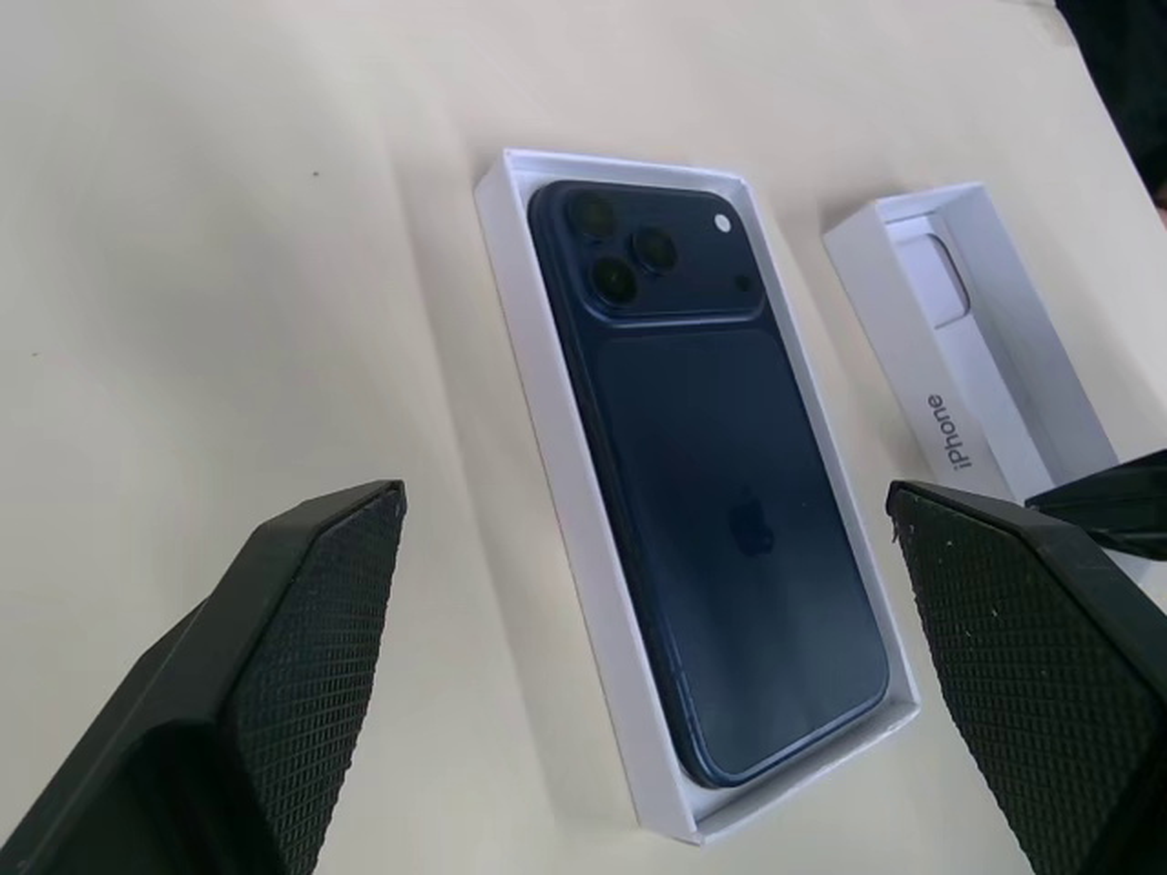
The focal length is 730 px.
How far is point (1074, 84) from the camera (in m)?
0.47
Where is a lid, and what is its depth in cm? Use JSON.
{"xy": [985, 347], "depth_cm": 30.1}
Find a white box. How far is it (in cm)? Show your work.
Position in the image: (542, 385)
Edge pixels: (619, 162), (788, 794)
Apparent span = sqrt((788 - 619)^2 + (794 - 162)^2) = 654 px
Real span ≈ 17.0 cm
Distance from the camera = focal length * real span / apparent span = 730 * 17.0 / 654 = 19.0 cm
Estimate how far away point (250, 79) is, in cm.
17.0
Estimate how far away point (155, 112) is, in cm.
15.6
